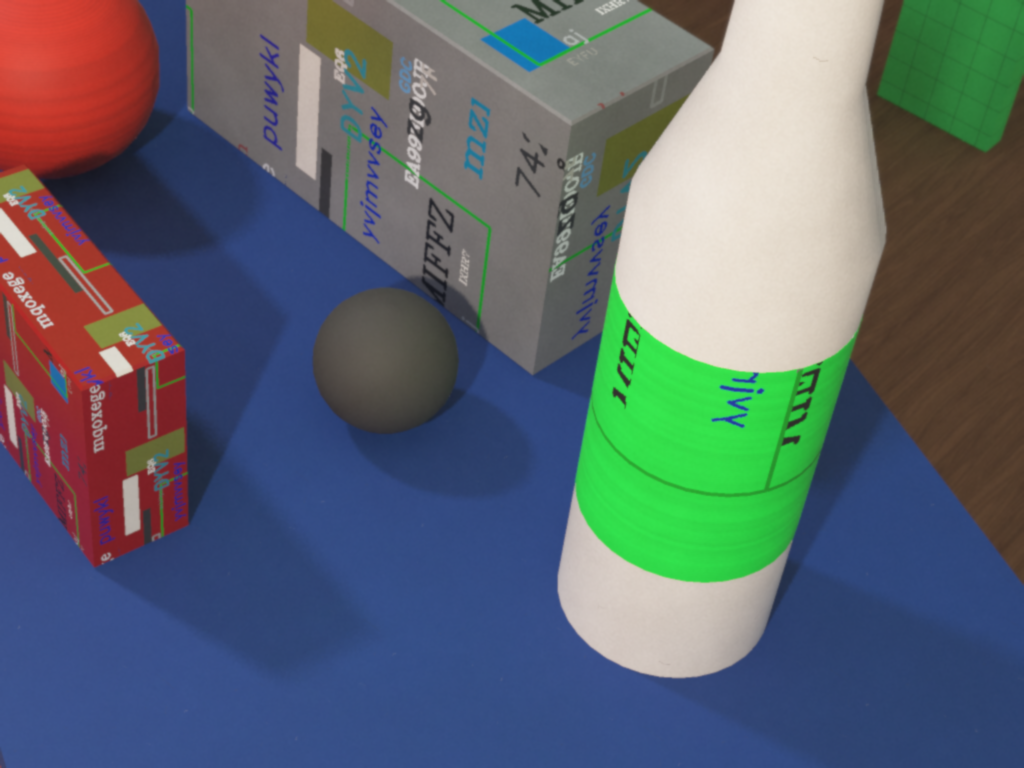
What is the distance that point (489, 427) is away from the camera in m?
0.58

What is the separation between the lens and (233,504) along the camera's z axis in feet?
1.80

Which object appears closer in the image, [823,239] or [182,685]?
[823,239]

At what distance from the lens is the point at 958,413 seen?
2215mm

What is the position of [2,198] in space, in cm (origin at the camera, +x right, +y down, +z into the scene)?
(-13.9, -5.1, 52.8)

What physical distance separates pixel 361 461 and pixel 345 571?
0.04 metres

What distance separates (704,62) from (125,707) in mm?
246

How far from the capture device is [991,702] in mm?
527

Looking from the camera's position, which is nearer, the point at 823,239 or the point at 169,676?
the point at 823,239

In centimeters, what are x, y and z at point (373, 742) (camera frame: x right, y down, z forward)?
(-3.6, 9.2, 49.6)

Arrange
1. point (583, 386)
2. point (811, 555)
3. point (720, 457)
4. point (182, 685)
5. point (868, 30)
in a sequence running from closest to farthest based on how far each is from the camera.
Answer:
point (868, 30) → point (720, 457) → point (182, 685) → point (811, 555) → point (583, 386)

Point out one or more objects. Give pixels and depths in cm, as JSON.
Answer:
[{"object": "box", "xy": [86, 381], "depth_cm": 48.1}]

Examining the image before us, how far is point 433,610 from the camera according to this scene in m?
0.53

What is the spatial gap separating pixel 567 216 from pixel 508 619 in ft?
0.39

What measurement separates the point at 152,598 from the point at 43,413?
5.8 cm

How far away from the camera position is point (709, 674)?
52.3 cm

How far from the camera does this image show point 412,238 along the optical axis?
0.61m

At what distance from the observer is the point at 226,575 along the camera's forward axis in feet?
1.74
